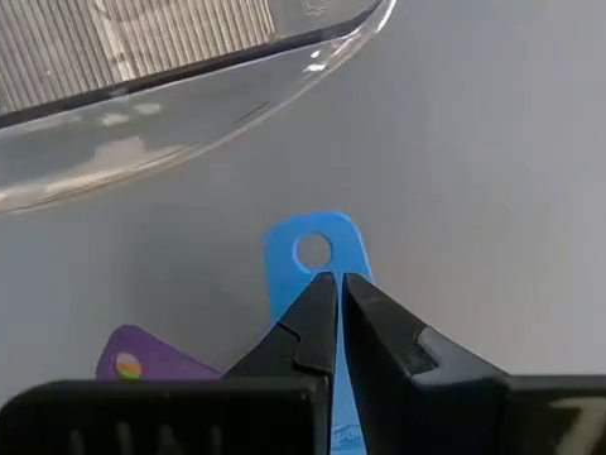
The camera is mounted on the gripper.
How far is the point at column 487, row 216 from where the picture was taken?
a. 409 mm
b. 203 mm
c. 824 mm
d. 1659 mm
b. 203 mm
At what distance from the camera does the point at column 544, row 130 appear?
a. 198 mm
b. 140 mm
a. 198 mm
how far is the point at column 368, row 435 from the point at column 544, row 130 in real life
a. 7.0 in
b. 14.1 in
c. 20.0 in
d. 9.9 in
a. 7.0 in
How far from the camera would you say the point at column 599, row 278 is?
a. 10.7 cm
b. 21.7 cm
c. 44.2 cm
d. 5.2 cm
b. 21.7 cm
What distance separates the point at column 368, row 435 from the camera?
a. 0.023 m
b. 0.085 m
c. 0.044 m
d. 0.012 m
b. 0.085 m
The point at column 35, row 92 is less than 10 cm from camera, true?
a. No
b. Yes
a. No
